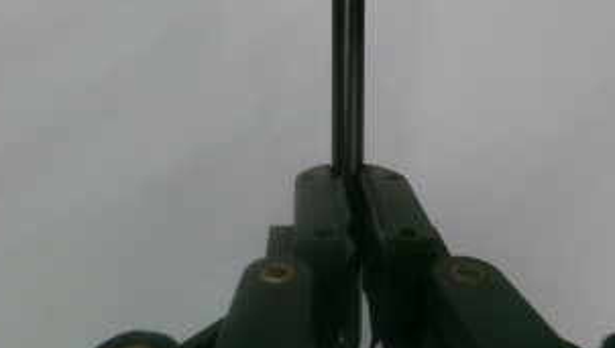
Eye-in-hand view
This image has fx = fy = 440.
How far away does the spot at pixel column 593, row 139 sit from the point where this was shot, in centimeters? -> Roughly 16.4 centimeters.
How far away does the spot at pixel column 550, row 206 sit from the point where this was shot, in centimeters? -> Roughly 15.4 centimeters.
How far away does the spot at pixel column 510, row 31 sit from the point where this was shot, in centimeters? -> Roughly 17.4 centimeters.
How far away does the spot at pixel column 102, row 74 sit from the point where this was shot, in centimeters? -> Roughly 15.2 centimeters.
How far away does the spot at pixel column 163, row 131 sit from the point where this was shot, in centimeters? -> Roughly 14.8 centimeters.
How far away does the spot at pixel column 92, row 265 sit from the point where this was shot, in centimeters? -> Roughly 13.4 centimeters.
